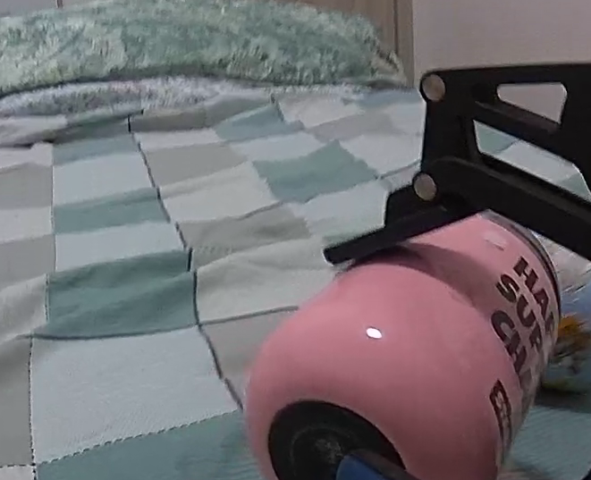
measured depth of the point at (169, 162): 692 millimetres
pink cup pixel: (397, 356)
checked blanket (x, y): (58, 339)
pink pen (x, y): not in the image
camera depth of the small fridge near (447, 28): not visible
